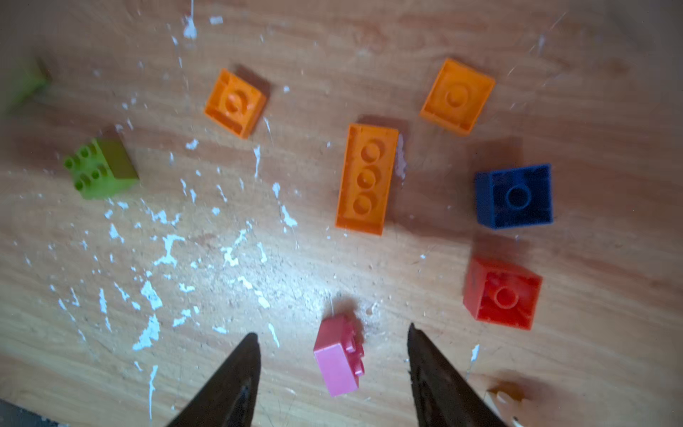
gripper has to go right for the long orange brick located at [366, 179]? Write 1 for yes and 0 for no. 1
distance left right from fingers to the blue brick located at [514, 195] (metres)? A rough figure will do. Best guess: 0.11 metres right.
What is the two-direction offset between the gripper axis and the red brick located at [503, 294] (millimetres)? Move the gripper 104 millimetres right and 23 millimetres down.
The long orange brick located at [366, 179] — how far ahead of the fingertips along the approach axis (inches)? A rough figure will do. Still 3 inches.
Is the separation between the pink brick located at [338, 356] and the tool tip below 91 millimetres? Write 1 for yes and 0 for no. 1
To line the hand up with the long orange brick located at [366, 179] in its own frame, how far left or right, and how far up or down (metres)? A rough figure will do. You'd move 0.02 metres right and 0.03 metres up.
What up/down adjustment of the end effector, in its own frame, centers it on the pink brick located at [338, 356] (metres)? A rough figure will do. Move 0.06 metres down.
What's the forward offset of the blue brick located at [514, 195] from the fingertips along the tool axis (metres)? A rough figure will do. That'd be 0.07 metres.
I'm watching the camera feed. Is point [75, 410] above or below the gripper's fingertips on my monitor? In the shot, point [75, 410] is below the gripper's fingertips.
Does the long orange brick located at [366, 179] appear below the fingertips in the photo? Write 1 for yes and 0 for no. 0.
